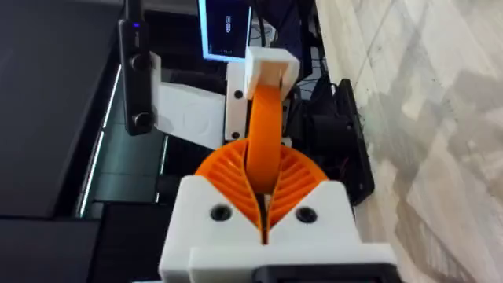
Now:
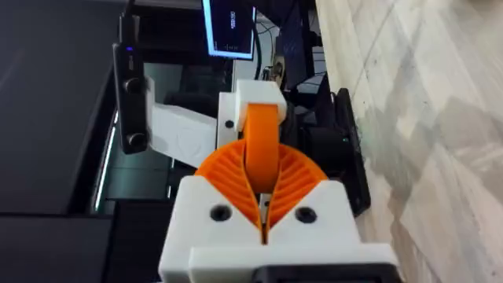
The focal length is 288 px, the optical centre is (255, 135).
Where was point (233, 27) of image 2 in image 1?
[228, 31]
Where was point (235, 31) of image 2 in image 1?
[230, 36]
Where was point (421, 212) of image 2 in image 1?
[430, 188]
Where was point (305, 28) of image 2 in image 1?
[304, 28]
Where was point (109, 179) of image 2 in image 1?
[96, 183]
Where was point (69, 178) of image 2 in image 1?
[56, 180]
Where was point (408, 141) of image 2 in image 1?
[415, 121]
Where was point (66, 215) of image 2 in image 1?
[51, 217]
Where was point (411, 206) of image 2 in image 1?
[418, 184]
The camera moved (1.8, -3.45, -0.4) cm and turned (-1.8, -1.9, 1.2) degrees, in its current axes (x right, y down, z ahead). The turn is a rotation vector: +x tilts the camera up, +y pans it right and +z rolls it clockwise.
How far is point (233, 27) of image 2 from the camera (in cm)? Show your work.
Match in image 1: (228, 31)
Lens distortion: small
Corrected for the turn = (228, 31) rotated by (1.8, 1.9, -1.2) degrees = (235, 21)
Shift in y = 21 − 27 = -6 px, too small to triangulate
Depth ≈ 190.3 cm
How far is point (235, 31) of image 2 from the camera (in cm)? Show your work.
Match in image 1: (230, 36)
Lens distortion: small
Corrected for the turn = (230, 36) rotated by (1.8, 1.9, -1.2) degrees = (237, 26)
Shift in y = 26 − 31 = -5 px, too small to triangulate
Depth ≈ 194.3 cm
